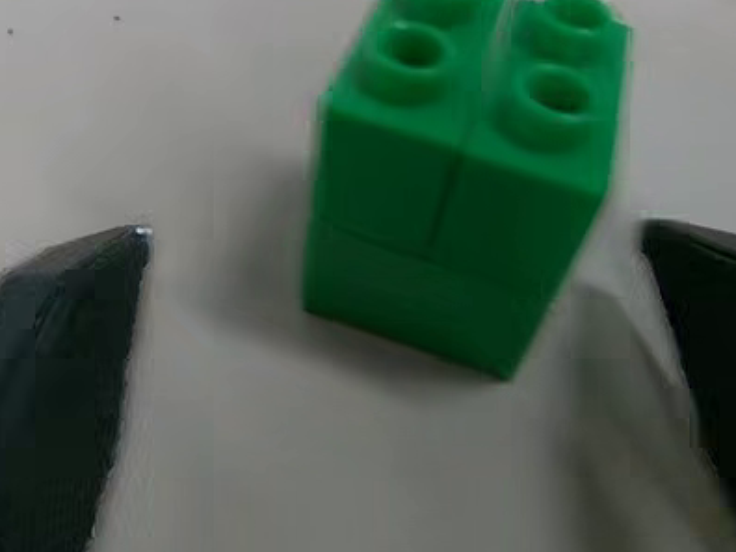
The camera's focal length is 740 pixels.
Could you estimate how far the green cube at column 473, row 164 is from the camera?
a. 17 centimetres
b. 8 centimetres
Answer: b. 8 centimetres
At what distance from the camera does the spot at column 34, row 396 appear?
a. 4 centimetres
b. 6 centimetres
Answer: b. 6 centimetres
Looking at this photo, what's the depth of the spot at column 326, row 411?
a. 2 centimetres
b. 5 centimetres
c. 10 centimetres
d. 23 centimetres
Answer: c. 10 centimetres
How far away does the spot at column 398, row 10 sit from the point where this was shot?
a. 5 centimetres
b. 29 centimetres
c. 9 centimetres
d. 16 centimetres
Answer: c. 9 centimetres
If you stretched a string from the green cube at column 473, row 164 straight to the spot at column 316, row 333, how long would it be?
a. 4 centimetres
b. 2 centimetres
c. 1 centimetre
Answer: a. 4 centimetres
